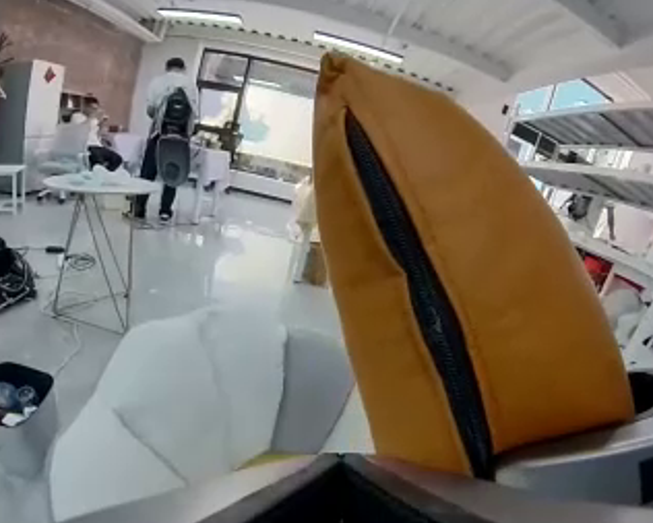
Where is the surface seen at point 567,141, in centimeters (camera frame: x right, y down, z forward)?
(223.3, -119.5, 243.8)

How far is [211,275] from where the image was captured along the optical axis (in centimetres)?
219.5

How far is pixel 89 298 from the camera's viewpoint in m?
1.457

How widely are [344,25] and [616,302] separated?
4400 mm

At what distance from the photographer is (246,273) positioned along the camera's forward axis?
2.385m

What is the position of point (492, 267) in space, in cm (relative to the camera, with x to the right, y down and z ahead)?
(6.5, 0.1, 11.4)

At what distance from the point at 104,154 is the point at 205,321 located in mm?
4203

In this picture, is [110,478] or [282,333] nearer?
[110,478]

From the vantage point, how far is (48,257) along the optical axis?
5.763ft

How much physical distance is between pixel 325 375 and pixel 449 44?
4338 mm

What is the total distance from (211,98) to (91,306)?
16.424 feet

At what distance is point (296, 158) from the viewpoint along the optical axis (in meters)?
5.615

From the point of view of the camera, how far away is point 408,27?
11.117ft

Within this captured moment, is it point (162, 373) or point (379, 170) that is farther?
point (162, 373)

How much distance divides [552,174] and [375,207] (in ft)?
8.634

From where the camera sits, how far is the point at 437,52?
3.481 metres

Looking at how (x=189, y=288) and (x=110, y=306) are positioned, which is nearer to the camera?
(x=110, y=306)

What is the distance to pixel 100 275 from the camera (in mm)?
1704

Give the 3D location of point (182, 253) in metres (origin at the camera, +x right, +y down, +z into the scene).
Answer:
(-1.177, -0.085, 2.451)

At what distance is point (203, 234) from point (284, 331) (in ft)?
8.299

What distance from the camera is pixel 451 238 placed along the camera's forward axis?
116 mm

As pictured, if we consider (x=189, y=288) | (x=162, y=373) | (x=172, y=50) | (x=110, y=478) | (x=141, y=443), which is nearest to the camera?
(x=110, y=478)

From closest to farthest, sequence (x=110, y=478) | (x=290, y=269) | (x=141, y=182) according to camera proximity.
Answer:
1. (x=110, y=478)
2. (x=141, y=182)
3. (x=290, y=269)
